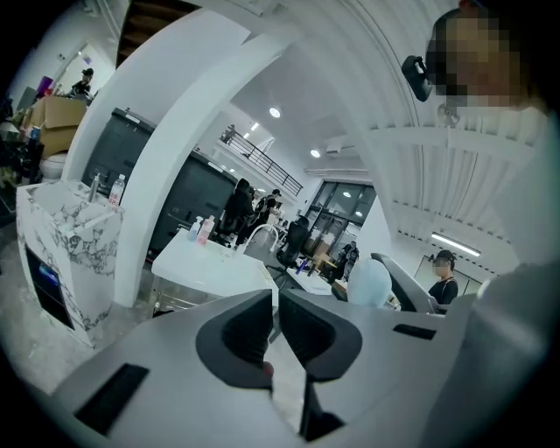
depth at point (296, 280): 1.3 metres
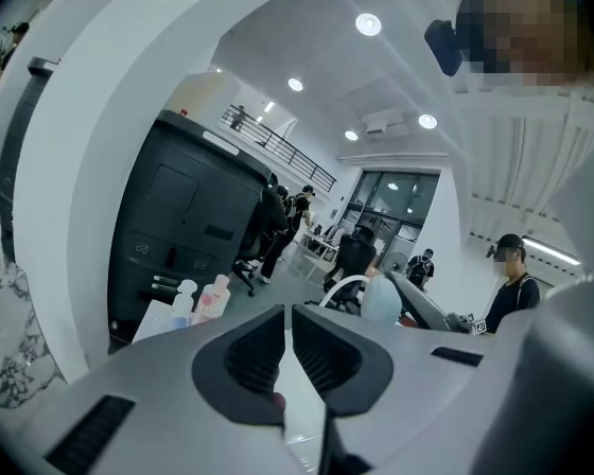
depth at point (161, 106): 0.3 metres
